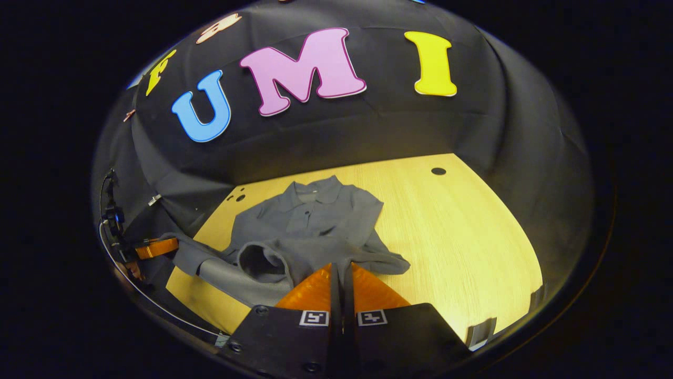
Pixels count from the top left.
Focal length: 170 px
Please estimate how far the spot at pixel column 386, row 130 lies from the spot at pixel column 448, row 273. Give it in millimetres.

It's about 514 mm.

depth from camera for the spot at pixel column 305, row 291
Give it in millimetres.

Its depth is about 89 mm.

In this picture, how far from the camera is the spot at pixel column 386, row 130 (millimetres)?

About 529 mm.

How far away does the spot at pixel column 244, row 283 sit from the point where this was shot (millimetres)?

Somewhere near 136 mm.

